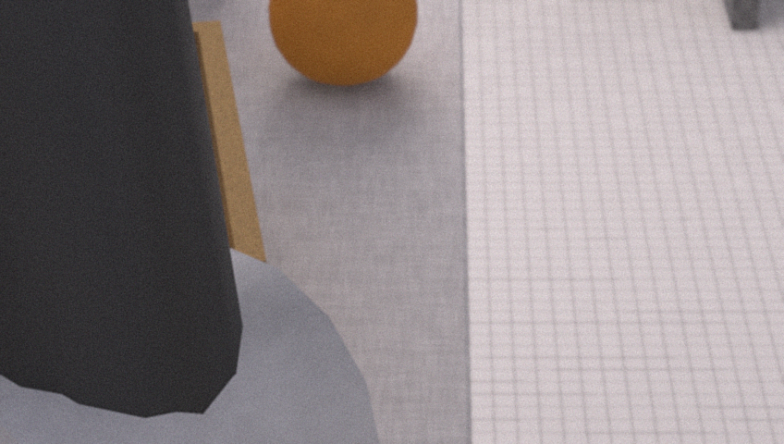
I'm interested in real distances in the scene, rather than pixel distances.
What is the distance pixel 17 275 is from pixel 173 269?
3.4 cm

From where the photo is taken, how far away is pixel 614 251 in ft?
6.831

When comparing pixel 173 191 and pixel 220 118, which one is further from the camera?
pixel 220 118

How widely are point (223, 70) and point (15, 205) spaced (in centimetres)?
38.7

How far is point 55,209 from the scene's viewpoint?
451mm

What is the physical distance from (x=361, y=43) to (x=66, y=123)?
52.2 cm

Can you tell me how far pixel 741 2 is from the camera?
8.250 ft

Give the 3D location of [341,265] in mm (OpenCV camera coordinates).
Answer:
(-20, 18, 849)

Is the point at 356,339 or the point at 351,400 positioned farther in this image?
the point at 356,339

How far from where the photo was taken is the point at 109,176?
450 millimetres

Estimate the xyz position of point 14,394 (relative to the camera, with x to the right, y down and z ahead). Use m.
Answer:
(-0.083, 0.038, 0.470)

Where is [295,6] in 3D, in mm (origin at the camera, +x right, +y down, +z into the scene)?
(-44, -97, 961)

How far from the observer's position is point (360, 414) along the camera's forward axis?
511mm

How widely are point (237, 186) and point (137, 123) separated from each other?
11.81 inches

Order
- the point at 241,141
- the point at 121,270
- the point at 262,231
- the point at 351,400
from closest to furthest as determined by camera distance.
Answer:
1. the point at 121,270
2. the point at 351,400
3. the point at 241,141
4. the point at 262,231

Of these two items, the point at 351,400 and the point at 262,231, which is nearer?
the point at 351,400

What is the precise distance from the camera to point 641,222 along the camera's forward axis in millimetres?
2132

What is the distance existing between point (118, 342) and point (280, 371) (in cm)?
4.8

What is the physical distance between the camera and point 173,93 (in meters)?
0.457

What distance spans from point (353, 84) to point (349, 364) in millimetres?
486

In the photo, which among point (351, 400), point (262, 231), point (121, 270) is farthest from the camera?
point (262, 231)

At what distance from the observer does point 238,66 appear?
1016 millimetres

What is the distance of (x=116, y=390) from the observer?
0.469m
